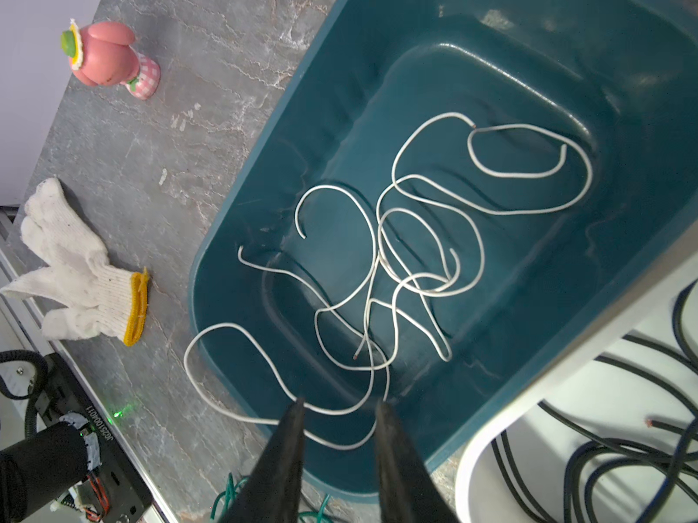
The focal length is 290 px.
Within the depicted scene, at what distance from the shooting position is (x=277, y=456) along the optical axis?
0.238 feet

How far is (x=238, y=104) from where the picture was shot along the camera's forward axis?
0.232 m

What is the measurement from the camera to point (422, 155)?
0.614 ft

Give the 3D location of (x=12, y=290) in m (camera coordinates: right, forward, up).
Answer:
(-0.367, 0.307, -0.029)

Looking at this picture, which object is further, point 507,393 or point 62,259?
point 62,259

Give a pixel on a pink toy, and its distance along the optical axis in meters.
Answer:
(110, 59), 0.216 meters

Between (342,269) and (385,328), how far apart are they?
4.8 centimetres

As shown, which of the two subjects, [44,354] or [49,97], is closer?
[49,97]

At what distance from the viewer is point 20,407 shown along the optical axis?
1.086 feet

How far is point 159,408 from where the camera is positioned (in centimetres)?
28.8

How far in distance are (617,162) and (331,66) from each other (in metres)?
0.150

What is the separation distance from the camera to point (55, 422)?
32.0 centimetres

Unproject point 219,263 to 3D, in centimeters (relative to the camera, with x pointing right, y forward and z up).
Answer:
(-8.4, 18.7, -0.1)

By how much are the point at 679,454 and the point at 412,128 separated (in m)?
0.200

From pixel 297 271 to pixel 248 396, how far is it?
86 millimetres

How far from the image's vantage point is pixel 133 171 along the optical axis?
0.274 m

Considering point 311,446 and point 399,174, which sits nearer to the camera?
point 311,446

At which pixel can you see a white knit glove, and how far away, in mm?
(73, 271), 284 mm

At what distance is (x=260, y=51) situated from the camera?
222mm
